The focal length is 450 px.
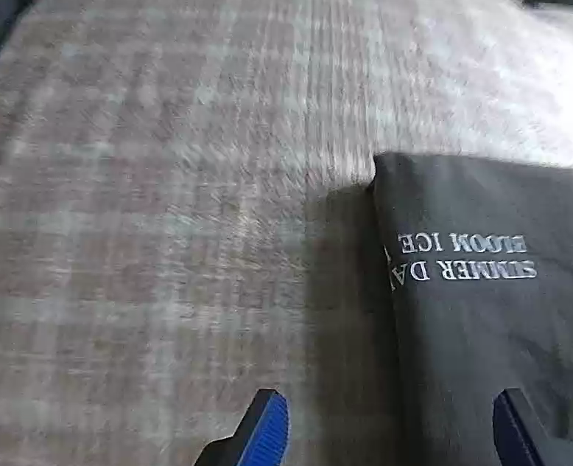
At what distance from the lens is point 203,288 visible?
0.17 m

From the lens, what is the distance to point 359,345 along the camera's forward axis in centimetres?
16.2

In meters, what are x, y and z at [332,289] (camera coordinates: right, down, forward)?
(0.017, 0.022, 0.172)

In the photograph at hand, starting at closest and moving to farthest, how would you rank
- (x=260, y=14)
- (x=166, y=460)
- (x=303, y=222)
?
(x=166, y=460) < (x=303, y=222) < (x=260, y=14)

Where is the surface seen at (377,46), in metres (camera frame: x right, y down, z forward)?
(0.051, -0.116, 0.261)

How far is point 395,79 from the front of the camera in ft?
0.81

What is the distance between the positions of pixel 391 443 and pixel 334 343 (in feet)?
0.14

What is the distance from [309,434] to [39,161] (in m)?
0.16

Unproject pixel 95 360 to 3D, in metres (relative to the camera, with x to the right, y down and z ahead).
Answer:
(-0.070, 0.042, 0.146)

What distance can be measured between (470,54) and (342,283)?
20.4cm

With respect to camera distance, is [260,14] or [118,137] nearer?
[118,137]

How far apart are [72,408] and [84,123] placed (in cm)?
12.8

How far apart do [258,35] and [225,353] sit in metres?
0.18

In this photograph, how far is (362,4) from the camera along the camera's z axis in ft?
0.94

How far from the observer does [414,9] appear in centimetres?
29.7

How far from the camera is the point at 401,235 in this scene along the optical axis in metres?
0.17

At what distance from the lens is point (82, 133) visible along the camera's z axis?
0.643ft

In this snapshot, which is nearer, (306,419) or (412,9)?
(306,419)

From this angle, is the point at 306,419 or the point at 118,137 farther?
the point at 118,137

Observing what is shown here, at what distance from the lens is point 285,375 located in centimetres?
15.2

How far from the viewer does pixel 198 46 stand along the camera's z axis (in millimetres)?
237

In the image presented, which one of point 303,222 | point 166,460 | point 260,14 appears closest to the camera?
point 166,460

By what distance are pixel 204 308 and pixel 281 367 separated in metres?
0.04
